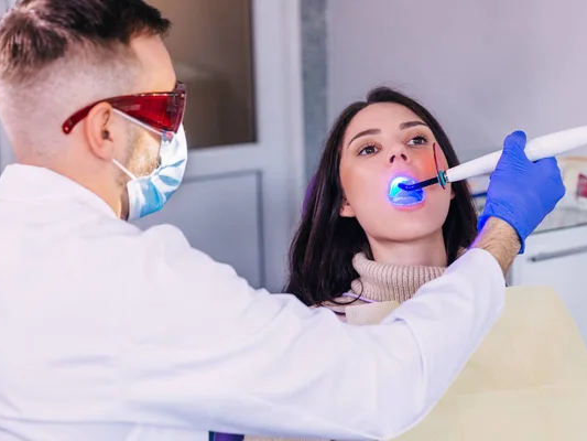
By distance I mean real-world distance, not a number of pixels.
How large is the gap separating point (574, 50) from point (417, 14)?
61 centimetres

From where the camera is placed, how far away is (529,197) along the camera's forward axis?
1230 millimetres

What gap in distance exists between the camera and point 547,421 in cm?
141

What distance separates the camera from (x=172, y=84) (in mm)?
1164

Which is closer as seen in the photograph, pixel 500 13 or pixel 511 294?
pixel 511 294

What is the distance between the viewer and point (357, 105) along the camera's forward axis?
165cm

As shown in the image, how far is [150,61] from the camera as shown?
3.70 ft

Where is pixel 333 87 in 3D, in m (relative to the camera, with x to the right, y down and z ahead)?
(0.14, -0.47, 3.24)

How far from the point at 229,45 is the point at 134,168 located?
197cm

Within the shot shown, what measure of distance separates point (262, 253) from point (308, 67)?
0.66 m

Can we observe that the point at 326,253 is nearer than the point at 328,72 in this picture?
Yes

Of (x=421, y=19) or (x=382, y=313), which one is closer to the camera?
(x=382, y=313)

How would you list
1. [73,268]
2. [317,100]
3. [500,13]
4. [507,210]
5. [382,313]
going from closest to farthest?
[73,268], [507,210], [382,313], [500,13], [317,100]

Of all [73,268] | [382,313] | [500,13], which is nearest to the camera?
[73,268]

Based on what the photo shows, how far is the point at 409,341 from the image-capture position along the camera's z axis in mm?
1010

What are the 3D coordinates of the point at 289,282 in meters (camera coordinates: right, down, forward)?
(-0.01, 0.12, 1.70)

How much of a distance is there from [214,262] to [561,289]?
117 centimetres

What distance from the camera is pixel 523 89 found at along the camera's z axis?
2459 mm

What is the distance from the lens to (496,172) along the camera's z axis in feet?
4.20

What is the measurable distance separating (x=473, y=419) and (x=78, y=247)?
0.71m

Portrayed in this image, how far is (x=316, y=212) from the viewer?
5.46 ft

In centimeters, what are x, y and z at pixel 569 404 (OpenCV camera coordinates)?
(44, 29, 144)

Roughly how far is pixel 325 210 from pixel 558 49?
103 cm
